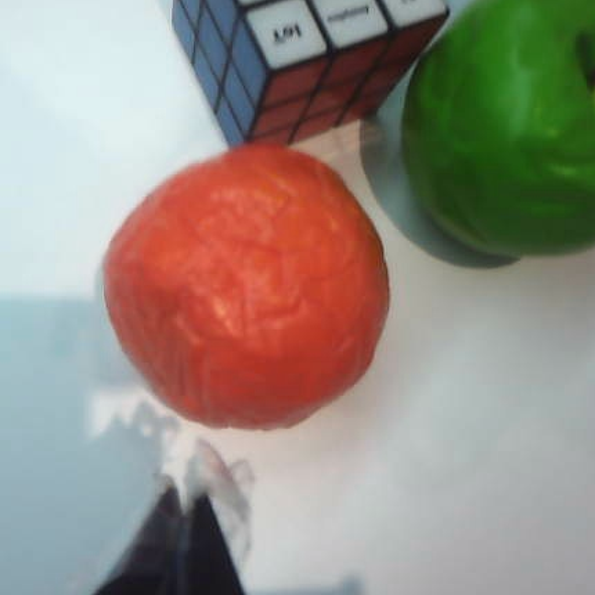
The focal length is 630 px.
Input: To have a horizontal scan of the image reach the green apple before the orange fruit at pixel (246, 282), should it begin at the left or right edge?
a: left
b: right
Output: b
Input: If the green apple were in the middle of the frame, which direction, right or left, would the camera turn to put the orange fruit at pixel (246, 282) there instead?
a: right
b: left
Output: b
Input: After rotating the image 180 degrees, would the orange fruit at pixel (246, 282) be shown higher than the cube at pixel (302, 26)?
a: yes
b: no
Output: a
